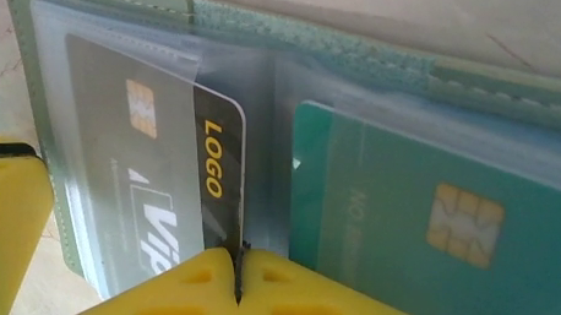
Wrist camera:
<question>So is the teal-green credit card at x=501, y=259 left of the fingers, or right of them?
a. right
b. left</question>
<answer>a</answer>
